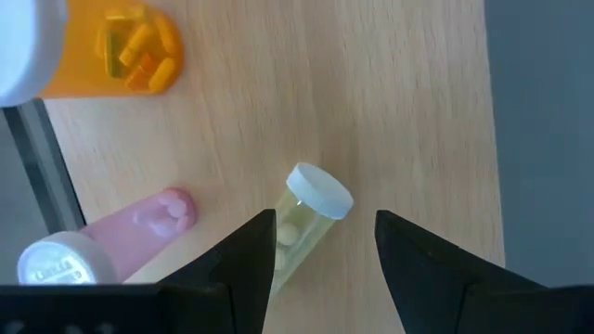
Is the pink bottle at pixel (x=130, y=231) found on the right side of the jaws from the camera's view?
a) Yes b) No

b)

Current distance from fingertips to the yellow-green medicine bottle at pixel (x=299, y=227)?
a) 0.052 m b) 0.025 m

b)

